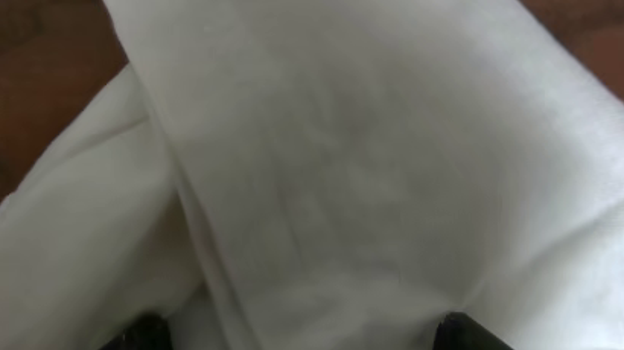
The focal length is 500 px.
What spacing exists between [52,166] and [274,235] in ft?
0.149

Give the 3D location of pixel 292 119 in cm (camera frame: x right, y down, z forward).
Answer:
(-0.4, -1.2, 10.2)

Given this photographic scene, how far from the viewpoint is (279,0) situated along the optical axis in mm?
105

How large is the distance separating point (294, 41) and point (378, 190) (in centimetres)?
3.6

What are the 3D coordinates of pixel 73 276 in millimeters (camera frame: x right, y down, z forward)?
(-44, 19, 90)

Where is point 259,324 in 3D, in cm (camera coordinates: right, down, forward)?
(-1.0, 2.9, 9.5)

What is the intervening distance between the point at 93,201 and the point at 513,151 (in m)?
0.085

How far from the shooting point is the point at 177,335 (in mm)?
96

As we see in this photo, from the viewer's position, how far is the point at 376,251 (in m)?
0.100

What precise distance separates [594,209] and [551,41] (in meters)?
0.038

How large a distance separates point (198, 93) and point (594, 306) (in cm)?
9.2

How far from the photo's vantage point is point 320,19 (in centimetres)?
10.5

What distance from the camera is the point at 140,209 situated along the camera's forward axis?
0.094 meters

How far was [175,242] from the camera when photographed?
0.096 meters

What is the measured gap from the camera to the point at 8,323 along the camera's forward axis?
8.8 centimetres

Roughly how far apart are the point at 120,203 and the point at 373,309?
0.053 m

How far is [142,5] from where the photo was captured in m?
0.102

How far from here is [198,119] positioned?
0.324 ft
